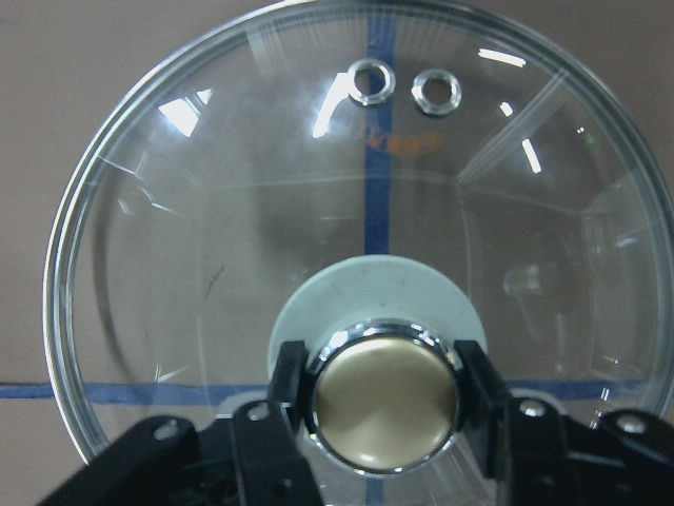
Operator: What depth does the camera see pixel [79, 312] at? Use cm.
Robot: 22 centimetres
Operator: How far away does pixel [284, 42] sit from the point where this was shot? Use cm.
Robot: 20 centimetres
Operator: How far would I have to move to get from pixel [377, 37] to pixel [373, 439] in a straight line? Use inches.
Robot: 6 inches
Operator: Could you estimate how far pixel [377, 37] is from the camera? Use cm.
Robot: 20 centimetres
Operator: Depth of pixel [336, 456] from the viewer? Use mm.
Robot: 136 millimetres
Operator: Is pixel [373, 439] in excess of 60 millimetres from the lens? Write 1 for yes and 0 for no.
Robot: 1
